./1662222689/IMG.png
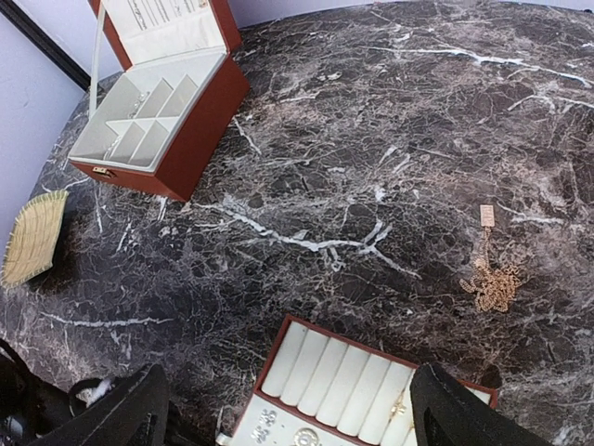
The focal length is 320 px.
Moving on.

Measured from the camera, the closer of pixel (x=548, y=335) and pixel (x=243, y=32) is pixel (x=548, y=335).
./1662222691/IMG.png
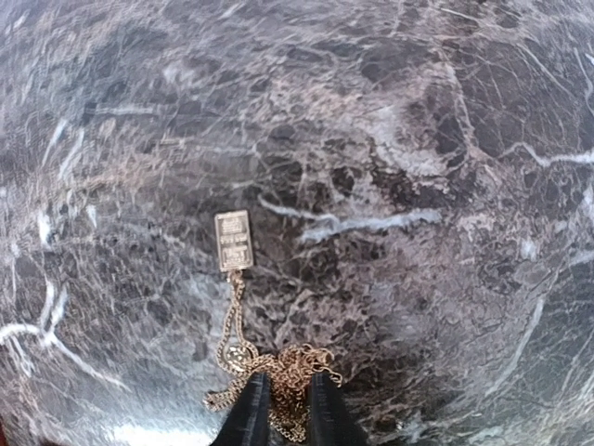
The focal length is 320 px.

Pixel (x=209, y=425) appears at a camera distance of 9.7 centimeters.
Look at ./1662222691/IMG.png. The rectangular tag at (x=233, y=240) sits 10.3 centimeters from the camera.
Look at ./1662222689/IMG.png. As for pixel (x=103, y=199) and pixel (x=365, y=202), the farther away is pixel (x=103, y=199).
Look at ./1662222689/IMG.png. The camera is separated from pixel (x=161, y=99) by 41.8 centimeters.
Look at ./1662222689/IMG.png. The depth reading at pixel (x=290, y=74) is 36.3 centimeters.
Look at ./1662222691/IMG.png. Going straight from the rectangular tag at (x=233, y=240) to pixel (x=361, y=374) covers 6.1 centimeters.
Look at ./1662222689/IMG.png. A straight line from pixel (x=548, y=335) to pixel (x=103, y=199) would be 51.9 centimeters long.
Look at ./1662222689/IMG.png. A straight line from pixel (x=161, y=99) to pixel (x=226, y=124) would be 14.4 centimeters long.
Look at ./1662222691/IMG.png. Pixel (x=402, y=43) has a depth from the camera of 10.6 centimeters.
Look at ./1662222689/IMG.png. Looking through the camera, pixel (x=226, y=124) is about 35.6 centimeters away.
